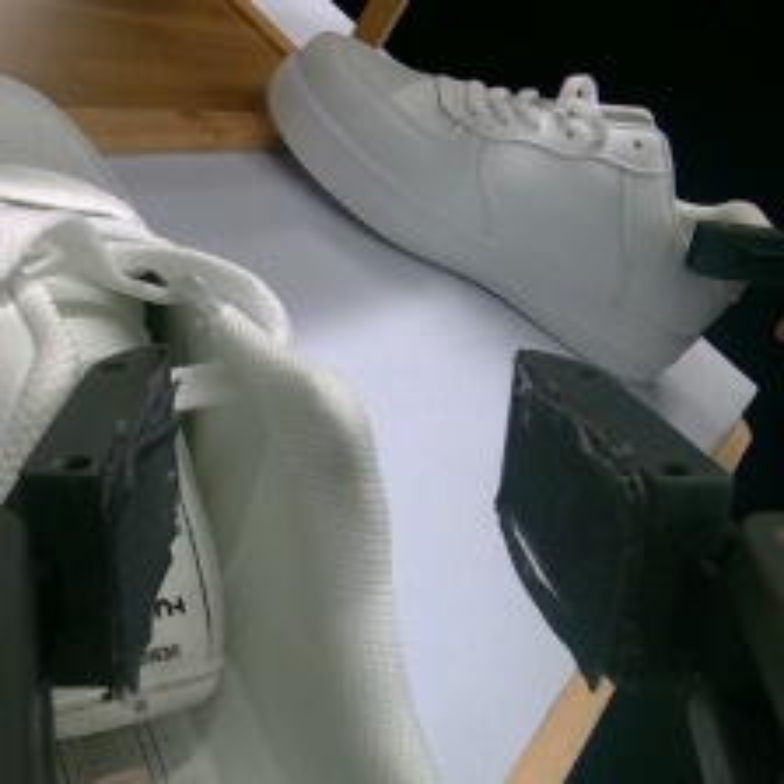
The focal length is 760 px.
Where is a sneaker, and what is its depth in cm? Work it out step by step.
Pixel: (509, 183)
Opposite edges: (307, 47), (728, 303)
Span in pixels = sqrt((728 - 307)**2 + (303 - 47)**2) = 493 px
Physical span ~ 25.5 cm
Depth = focal length * physical span / span in pixels = 760 * 25.5 / 493 = 39.3 cm
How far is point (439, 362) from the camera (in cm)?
35.4
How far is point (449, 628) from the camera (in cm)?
25.0
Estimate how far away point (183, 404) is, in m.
0.138
